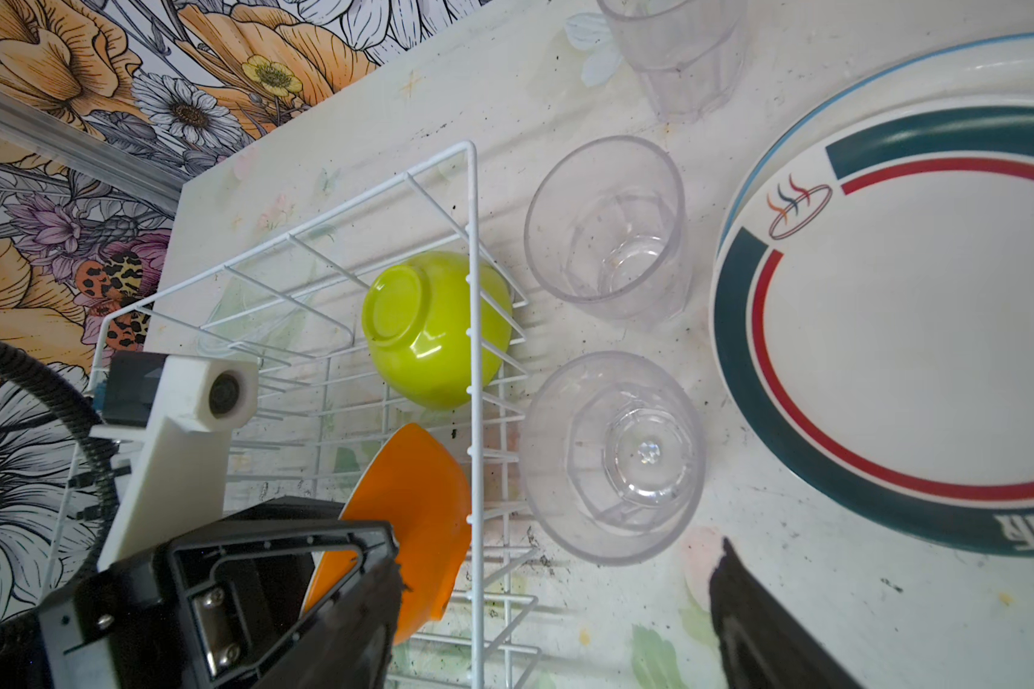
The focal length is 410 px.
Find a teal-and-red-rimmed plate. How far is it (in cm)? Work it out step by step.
Pixel: (930, 287)
Endpoints: (928, 102), (928, 538)
Size in the image = 538 - 102 = 436 px
Physical size ≈ 17.8 cm
Distance = focal length × physical size / size in the image = 410 × 17.8 / 436 = 16.7 cm
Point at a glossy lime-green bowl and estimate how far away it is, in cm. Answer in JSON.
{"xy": [415, 313], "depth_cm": 25.3}
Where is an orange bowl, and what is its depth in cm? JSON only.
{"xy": [411, 491], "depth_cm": 20.3}
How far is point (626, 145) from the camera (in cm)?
20.5
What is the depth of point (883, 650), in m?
0.187
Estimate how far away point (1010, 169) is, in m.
0.174
